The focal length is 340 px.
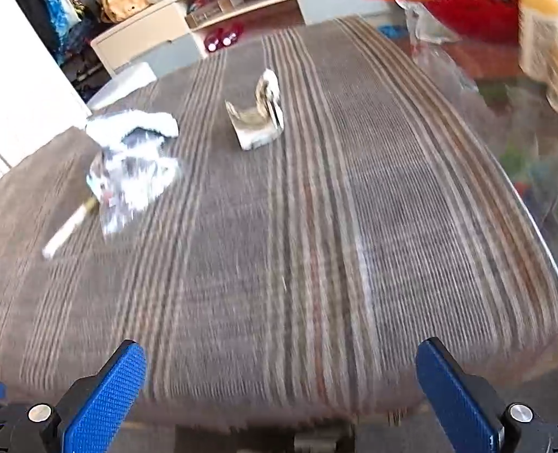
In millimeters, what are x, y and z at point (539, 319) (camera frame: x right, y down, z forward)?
(135, 45, 130)

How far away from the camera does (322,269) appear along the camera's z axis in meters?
0.193

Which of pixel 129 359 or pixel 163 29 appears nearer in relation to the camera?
pixel 129 359

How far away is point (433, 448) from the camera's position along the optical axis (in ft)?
1.228

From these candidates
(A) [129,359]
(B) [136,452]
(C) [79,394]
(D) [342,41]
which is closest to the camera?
(C) [79,394]

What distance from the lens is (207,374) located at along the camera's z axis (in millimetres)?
173

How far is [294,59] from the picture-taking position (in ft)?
1.319

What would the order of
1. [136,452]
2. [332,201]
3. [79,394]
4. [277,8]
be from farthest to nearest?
[277,8], [136,452], [332,201], [79,394]

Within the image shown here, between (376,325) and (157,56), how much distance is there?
5.422ft

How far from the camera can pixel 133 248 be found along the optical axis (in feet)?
0.861

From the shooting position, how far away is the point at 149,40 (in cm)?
134.0

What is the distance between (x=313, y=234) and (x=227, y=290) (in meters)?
0.065

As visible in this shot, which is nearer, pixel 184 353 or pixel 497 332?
pixel 497 332

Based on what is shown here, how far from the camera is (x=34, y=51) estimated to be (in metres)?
0.876

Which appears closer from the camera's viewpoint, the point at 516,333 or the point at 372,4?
the point at 516,333

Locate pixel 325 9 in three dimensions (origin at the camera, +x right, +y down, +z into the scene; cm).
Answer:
(20.3, -96.6, 125.5)

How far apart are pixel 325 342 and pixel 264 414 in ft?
0.176

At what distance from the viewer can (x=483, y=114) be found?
246 mm

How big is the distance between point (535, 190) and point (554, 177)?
24 millimetres

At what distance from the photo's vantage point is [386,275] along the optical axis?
178 millimetres

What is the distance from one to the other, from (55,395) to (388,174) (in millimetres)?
305

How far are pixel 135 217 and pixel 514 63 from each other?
0.434 meters

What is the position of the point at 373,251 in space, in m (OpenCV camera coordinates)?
(0.055, 0.014, 0.190)
